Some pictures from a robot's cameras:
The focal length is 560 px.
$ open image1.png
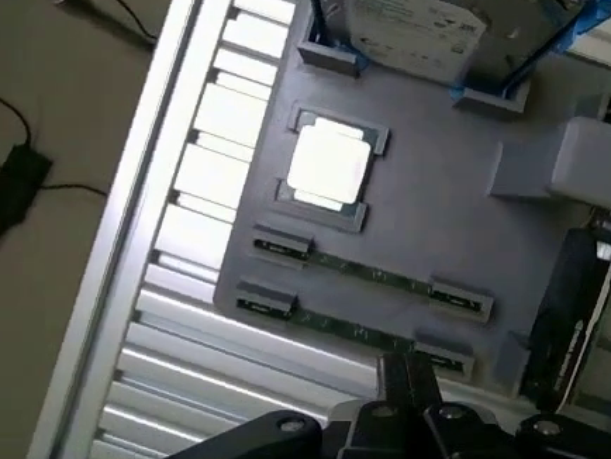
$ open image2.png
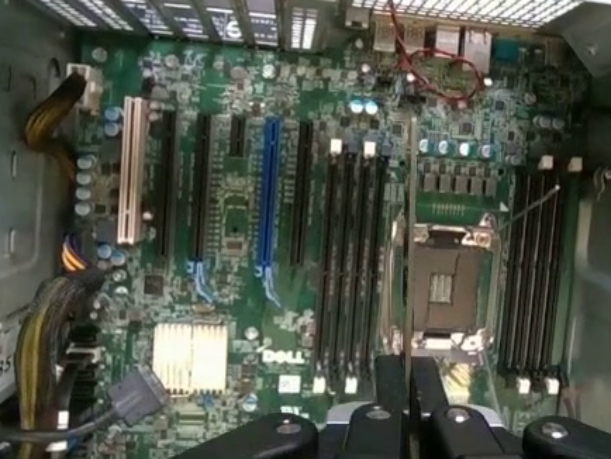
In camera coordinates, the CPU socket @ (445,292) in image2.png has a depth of 36.6 cm.
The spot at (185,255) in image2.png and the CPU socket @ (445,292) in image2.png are 17.1 cm apart.
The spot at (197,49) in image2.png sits 34.6 cm from the camera.
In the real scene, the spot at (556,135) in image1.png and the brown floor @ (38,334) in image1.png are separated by 129.6 cm, point to point.
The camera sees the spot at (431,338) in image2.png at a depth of 37.0 cm.
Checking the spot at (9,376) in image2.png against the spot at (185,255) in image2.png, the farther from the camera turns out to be the spot at (185,255) in image2.png.
